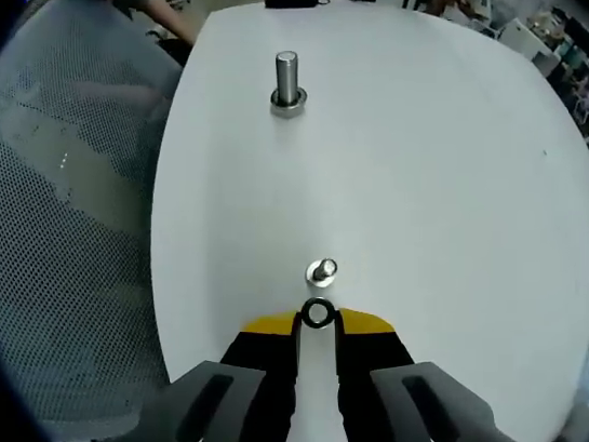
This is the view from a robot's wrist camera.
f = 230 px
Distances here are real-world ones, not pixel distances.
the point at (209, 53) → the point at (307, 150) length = 10.3 inches.
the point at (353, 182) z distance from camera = 7.9 inches.
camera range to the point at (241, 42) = 11.1 inches.
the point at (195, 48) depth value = 11.4 inches.
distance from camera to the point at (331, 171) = 8.1 inches.
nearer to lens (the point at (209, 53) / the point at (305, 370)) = The point at (305, 370).
